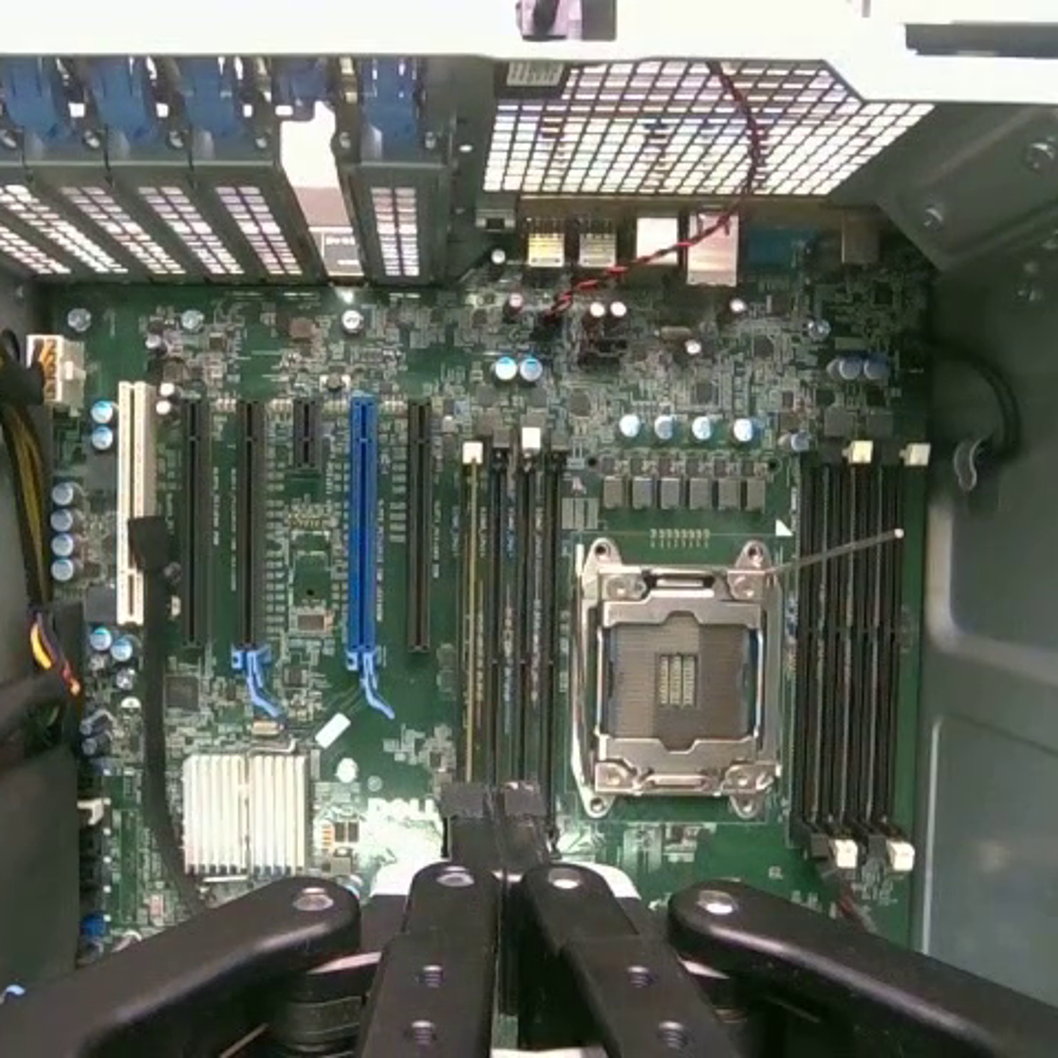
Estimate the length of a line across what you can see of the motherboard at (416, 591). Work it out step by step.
Physical span ≈ 31.7 cm
Edge pixels: (68, 597), (920, 583)
Span in pixels = √((920 − 68)² + (597 − 583)²) = 852 px
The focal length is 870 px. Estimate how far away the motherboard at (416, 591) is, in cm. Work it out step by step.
Depth = focal length × physical span / span in pixels = 870 × 31.7 / 852 = 32.4 cm
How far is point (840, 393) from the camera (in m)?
0.318
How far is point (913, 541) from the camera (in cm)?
31.9
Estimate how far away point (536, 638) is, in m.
0.319
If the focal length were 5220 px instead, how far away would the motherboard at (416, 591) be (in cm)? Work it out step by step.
Depth = focal length × physical span / span in pixels = 5220 × 31.7 / 852 = 194.2 cm
